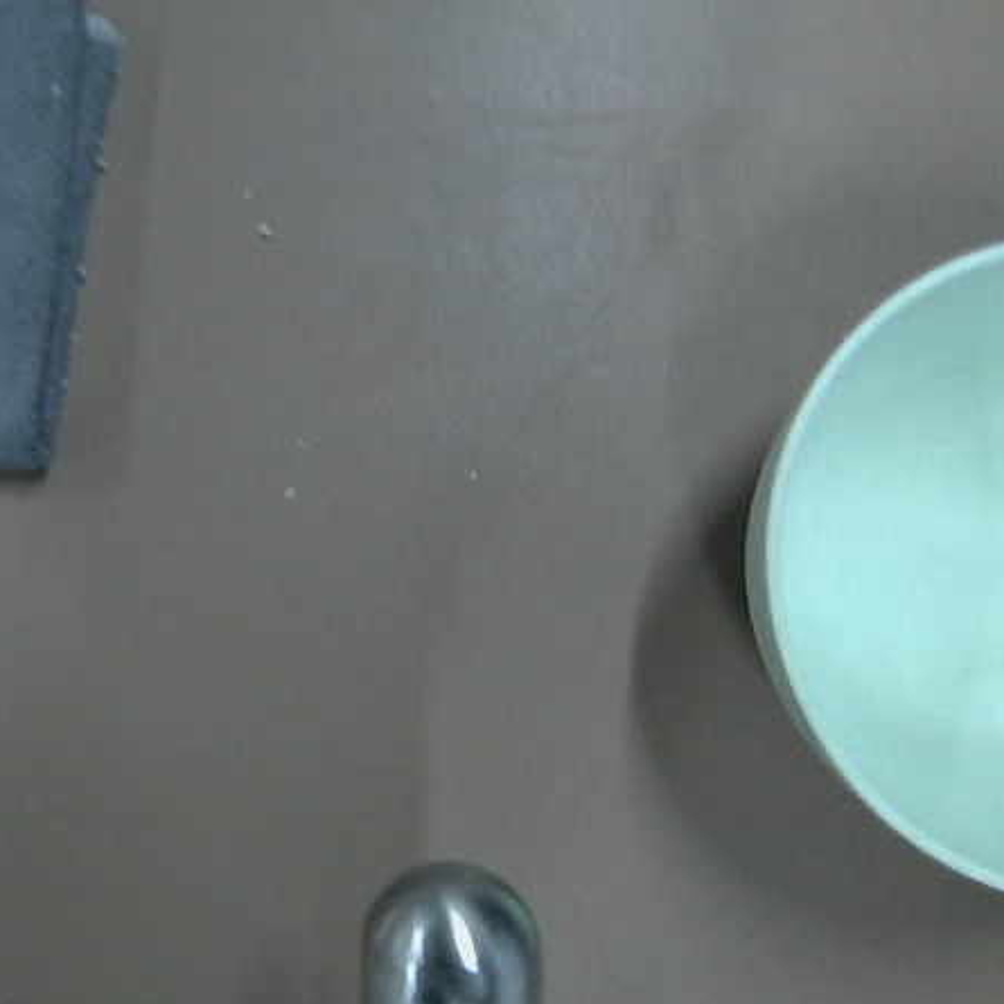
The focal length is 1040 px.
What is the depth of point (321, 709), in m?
0.262
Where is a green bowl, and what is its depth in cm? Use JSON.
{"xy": [914, 506], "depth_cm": 26.0}
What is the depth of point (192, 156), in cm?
27.1
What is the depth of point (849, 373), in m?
0.222
